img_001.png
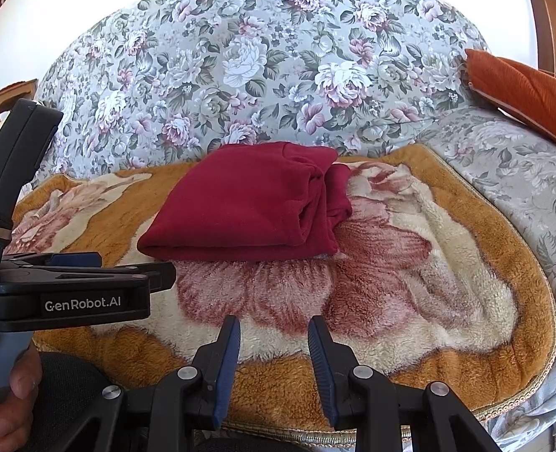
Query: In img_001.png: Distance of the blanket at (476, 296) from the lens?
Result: roughly 6.7 inches
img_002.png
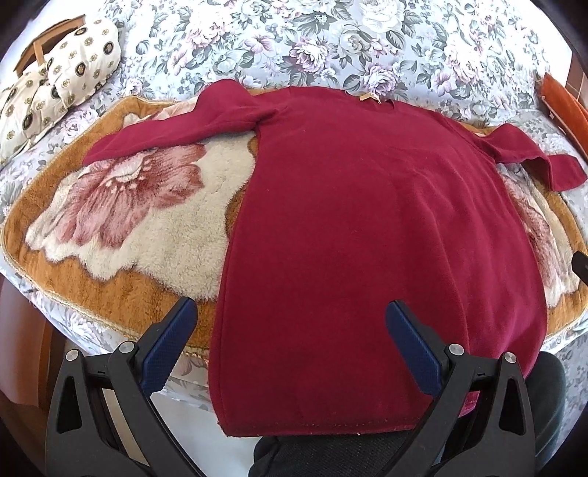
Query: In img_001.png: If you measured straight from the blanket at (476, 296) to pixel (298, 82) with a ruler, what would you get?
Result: roughly 19.9 inches
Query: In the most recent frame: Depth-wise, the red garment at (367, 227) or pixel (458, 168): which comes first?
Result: the red garment at (367, 227)
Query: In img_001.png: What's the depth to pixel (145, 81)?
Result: roughly 21.0 inches
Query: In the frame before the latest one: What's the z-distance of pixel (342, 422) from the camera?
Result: roughly 2.3 inches
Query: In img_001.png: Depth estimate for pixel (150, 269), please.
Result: roughly 5.6 inches
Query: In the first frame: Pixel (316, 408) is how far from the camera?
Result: roughly 5.0 inches
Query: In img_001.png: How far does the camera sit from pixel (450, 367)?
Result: roughly 5.2 inches
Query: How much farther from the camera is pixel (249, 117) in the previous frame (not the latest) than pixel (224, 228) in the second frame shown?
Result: 12.9 inches
